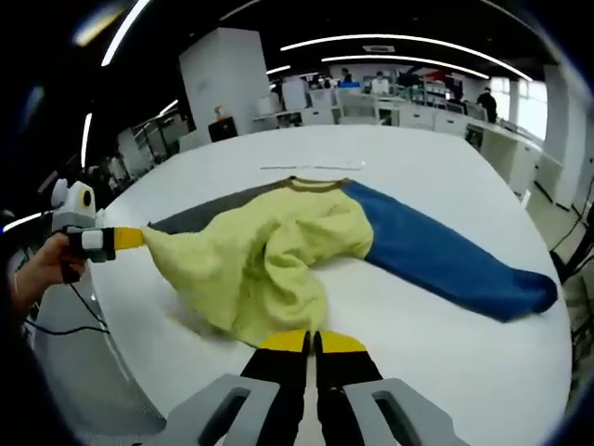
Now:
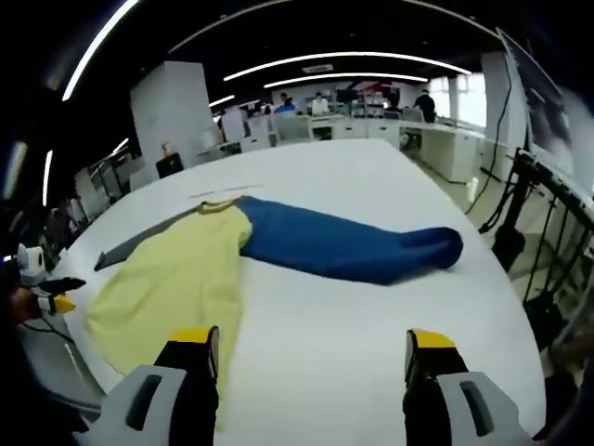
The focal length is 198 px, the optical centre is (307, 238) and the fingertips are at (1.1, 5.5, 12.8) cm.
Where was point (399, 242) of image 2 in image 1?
[514, 280]
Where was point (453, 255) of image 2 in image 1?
[547, 302]
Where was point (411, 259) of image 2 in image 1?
[523, 301]
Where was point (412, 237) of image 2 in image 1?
[524, 276]
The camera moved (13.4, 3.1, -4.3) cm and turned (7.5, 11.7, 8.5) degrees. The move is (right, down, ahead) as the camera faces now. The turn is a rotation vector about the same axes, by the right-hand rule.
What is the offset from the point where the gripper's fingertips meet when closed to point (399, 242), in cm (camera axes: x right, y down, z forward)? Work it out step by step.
Match in image 1: (514, 280)
Lens distortion: too large to triangulate
Estimated depth: about 23.2 cm
Right of the camera: about 11.7 cm
Down from the camera: about 0.6 cm
Offset = (right, down, depth) - fingertips = (11.7, 0.6, 23.2) - (1.1, 5.5, 12.8) = (10.6, -4.9, 10.4) cm
Between the fingers? no
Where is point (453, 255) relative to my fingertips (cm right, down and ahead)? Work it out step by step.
Match in image 1: (547, 302)
Lens distortion: too large to triangulate
Estimated depth: about 19.0 cm
Right of the camera: about 17.5 cm
Down from the camera: about 2.1 cm
Offset = (right, down, depth) - fingertips = (17.5, 2.1, 19.0) - (1.1, 5.5, 12.8) = (16.4, -3.4, 6.2) cm
Between the fingers? no
